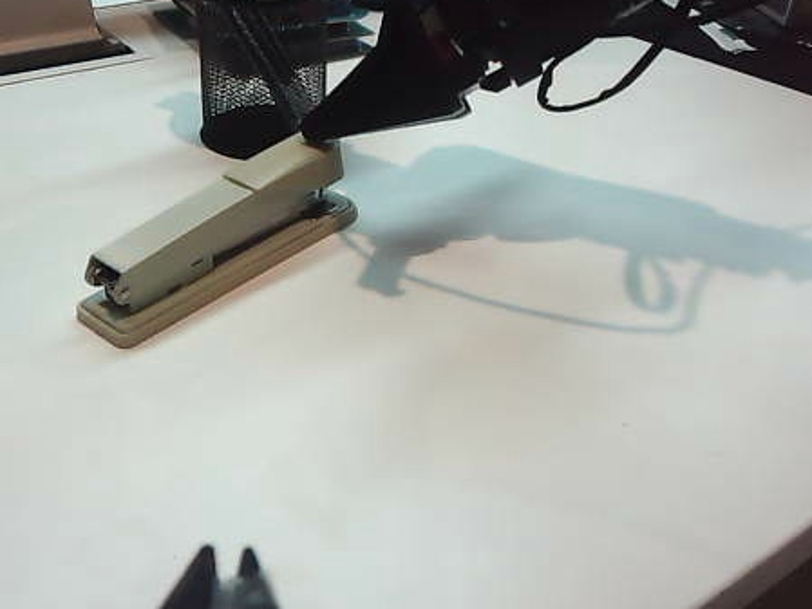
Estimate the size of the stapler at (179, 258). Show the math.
Actual span ≈ 15.0 cm
Opposite edges: (78, 315), (340, 168)
Span in the image = √((340 - 78)² + (315 - 168)²) = 300 px
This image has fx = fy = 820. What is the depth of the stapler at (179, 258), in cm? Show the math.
Depth = focal length × actual span / span in the image = 820 × 15.0 / 300 = 41.0 cm
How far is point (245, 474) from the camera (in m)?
0.292
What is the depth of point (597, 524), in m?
0.273
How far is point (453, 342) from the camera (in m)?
0.353
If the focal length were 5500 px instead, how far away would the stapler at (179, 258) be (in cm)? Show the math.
Depth = focal length × actual span / span in the image = 5500 × 15.0 / 300 = 275.0 cm
